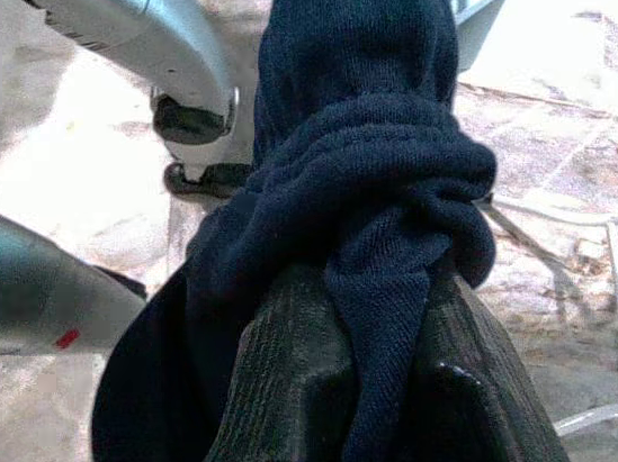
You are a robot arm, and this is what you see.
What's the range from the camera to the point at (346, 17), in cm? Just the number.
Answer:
8.4
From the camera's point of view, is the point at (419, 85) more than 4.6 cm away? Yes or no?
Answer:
yes
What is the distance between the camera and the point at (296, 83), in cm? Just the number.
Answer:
9.3
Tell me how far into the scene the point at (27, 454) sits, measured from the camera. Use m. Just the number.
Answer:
0.717
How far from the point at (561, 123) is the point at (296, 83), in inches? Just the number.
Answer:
42.2
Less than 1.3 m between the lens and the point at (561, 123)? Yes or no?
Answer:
yes
